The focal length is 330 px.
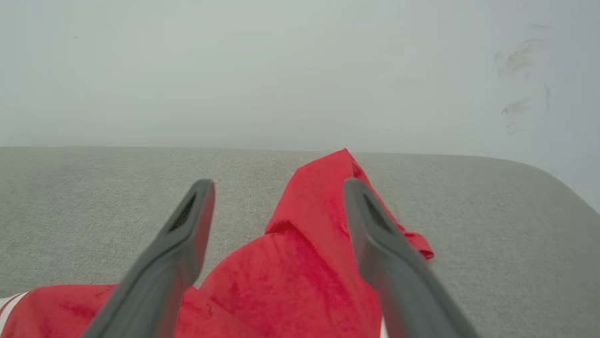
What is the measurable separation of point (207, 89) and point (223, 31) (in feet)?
0.385

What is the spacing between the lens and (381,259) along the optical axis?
0.082 meters

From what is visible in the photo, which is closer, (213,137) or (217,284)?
(217,284)

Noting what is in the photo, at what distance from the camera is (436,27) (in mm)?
577

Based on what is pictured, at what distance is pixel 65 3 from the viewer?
1.907 ft

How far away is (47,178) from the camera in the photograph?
16.91 inches

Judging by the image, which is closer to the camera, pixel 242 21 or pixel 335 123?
pixel 242 21

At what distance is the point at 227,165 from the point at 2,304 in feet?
0.954

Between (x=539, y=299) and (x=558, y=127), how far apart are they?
1.676ft

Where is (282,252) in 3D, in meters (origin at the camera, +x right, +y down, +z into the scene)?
(-0.014, 0.066, 0.259)

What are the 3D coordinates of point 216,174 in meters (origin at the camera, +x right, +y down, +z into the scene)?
(-0.114, 0.006, 0.437)

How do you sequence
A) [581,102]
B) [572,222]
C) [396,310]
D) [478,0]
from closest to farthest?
[396,310], [572,222], [478,0], [581,102]

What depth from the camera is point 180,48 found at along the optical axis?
614 millimetres

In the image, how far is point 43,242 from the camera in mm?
317

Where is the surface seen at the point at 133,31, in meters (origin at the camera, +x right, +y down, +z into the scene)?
(-0.320, -0.265, 0.602)

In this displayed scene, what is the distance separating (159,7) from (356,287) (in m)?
0.595

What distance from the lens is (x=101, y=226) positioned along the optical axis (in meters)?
0.339

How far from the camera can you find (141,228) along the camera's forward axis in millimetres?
337

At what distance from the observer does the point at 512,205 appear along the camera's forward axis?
0.398 metres

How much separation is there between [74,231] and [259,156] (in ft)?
0.854

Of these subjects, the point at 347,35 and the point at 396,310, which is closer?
the point at 396,310

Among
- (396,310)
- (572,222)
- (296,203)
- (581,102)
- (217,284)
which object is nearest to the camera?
(396,310)

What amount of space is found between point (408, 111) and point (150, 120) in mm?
540
